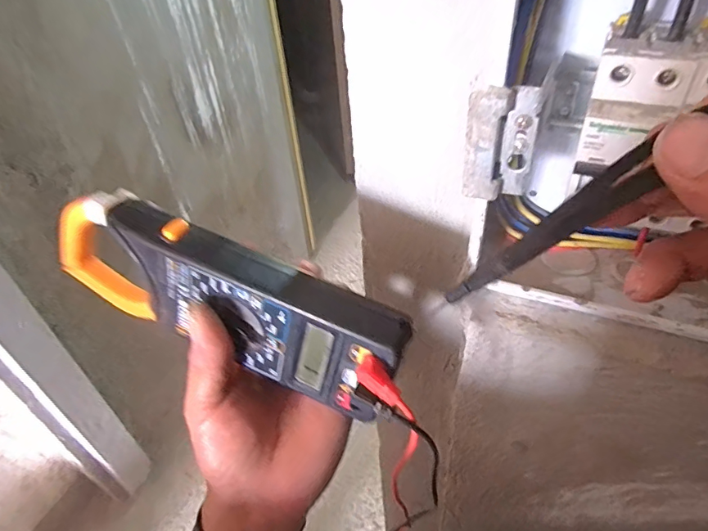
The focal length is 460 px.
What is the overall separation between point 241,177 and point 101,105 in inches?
26.21

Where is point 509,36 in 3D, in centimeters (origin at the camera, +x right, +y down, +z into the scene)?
(6.6, -9.7, 19.4)

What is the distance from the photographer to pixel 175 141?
1506 millimetres

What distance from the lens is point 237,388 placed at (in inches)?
10.58

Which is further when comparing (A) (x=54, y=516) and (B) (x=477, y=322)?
(A) (x=54, y=516)

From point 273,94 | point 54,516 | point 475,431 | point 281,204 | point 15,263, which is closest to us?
point 475,431

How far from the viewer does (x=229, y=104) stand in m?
1.68

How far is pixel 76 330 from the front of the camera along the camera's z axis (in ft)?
4.54

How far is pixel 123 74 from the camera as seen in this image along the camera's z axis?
4.133 ft

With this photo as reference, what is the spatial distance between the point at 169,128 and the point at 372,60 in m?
1.39

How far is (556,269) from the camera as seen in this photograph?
0.963 ft

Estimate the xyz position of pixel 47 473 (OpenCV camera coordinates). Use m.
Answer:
(-0.952, 0.646, 1.432)

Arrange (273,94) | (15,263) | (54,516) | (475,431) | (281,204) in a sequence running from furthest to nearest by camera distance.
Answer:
(281,204)
(273,94)
(54,516)
(15,263)
(475,431)

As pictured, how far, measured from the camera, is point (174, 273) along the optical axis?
24.8cm

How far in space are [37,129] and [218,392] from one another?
1.18 m

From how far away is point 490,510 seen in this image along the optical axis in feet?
1.46

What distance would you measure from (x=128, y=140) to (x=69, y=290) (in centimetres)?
46.0

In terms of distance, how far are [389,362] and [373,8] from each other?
0.18 meters

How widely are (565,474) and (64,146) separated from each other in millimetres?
1318

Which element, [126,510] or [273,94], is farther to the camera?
[273,94]

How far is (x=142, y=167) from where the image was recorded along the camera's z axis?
1424 mm

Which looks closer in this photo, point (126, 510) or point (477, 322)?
point (477, 322)

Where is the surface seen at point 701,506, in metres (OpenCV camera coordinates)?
(0.234, 0.163, 0.311)
